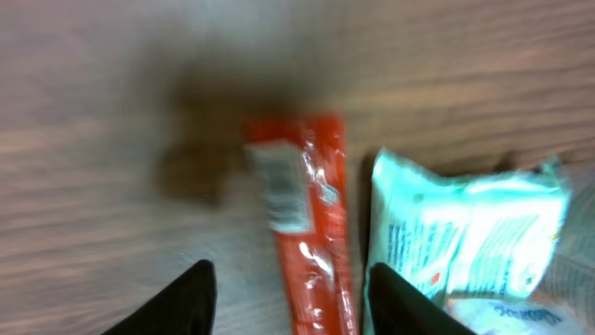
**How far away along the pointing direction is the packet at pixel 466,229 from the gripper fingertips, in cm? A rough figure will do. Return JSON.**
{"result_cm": 2}

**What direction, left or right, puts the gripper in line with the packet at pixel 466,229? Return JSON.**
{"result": "right"}

